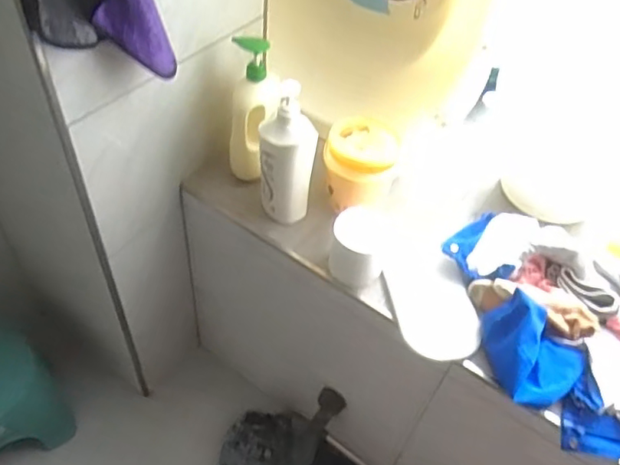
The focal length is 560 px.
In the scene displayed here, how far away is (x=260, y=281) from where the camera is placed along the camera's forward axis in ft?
4.436

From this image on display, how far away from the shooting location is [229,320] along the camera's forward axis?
1.461 m

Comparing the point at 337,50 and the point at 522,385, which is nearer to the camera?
the point at 522,385

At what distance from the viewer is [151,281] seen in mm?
1226

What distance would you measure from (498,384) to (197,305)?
81.5 centimetres

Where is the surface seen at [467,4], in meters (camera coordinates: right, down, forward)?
(0.317, -0.461, 1.133)

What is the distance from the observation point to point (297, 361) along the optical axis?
1.438 meters

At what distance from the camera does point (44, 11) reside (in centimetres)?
66.1

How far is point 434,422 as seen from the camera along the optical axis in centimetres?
122.3

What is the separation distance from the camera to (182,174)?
1102 millimetres

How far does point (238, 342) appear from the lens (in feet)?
4.846

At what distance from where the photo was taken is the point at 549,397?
835mm

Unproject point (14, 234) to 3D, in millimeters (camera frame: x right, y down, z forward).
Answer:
(-742, 4, 1418)

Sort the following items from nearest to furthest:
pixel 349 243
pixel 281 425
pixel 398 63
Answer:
pixel 349 243 → pixel 398 63 → pixel 281 425

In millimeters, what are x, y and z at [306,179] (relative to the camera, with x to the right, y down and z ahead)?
(-5, -94, 997)

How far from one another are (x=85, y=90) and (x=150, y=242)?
0.418 m

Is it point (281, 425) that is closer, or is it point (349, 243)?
point (349, 243)

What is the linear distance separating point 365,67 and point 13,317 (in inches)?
42.87

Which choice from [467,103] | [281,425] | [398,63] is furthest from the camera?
[281,425]

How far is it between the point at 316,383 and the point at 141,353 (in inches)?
17.33

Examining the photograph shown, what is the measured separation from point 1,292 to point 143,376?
420 mm

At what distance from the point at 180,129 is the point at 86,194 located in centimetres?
21.1
